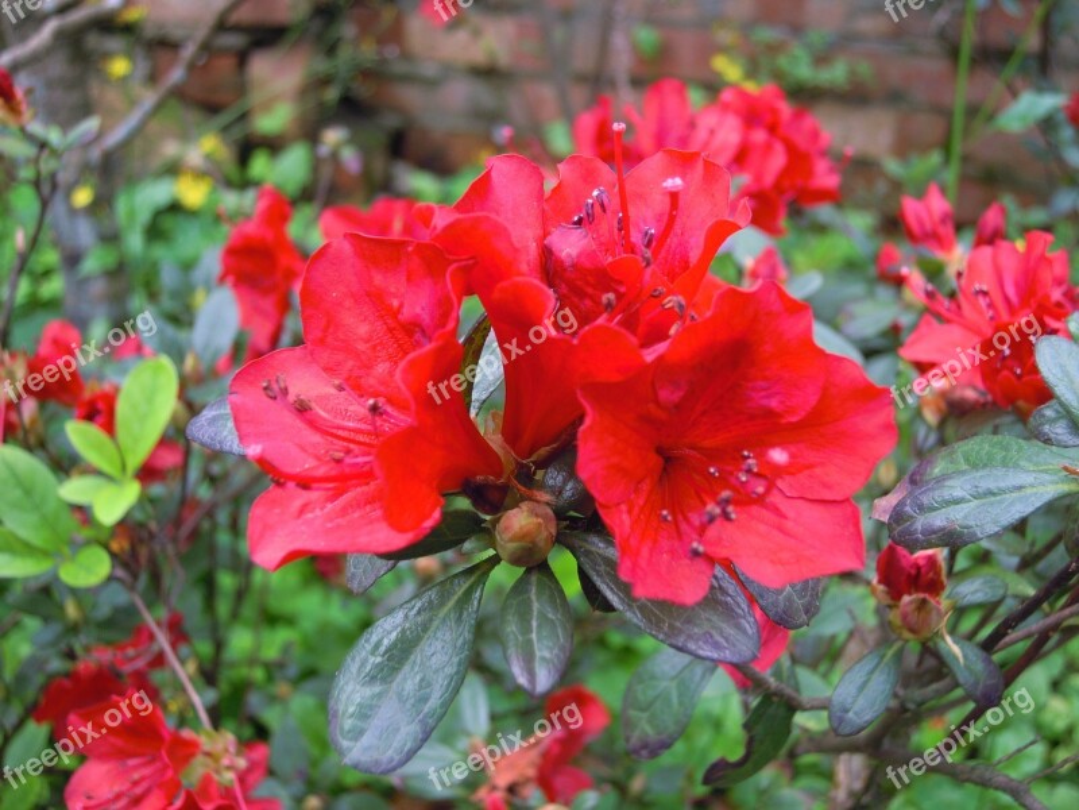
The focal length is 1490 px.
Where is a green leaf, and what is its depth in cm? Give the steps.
Position in the image: (405, 672)
Edge pixels: (348, 764), (491, 556)
Size in pixels = √((491 − 348)² + (764 − 556)²) = 252 px
Real size ≈ 4.1 cm
Distance from the camera = focal length × real size ÷ size in pixels = 1490 × 4.1 ÷ 252 = 24.2 cm
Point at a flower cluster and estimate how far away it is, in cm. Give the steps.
Position in the image: (602, 390)
Edge pixels: (251, 363), (888, 412)
Size in pixels = √((888 − 251)² + (412 − 363)²) = 639 px
Real size ≈ 10.1 cm
Distance from the camera = focal length × real size ÷ size in pixels = 1490 × 10.1 ÷ 639 = 23.6 cm
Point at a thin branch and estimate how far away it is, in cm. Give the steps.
Position in the image: (169, 654)
Edge pixels: (124, 575), (212, 729)
Size in pixels = √((212 − 124)² + (729 − 575)²) = 177 px
Real size ≈ 3.7 cm
Distance from the camera = focal length × real size ÷ size in pixels = 1490 × 3.7 ÷ 177 = 31.1 cm
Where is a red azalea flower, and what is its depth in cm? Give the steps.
Position in the image: (359, 407)
Edge pixels: (321, 552), (402, 242)
Size in pixels = √((402 − 321)² + (552 − 242)²) = 320 px
Real size ≈ 5.2 cm
Distance from the camera = focal length × real size ÷ size in pixels = 1490 × 5.2 ÷ 320 = 24.2 cm
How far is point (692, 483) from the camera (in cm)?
24.3
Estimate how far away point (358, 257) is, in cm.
24.1
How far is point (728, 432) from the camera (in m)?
0.240
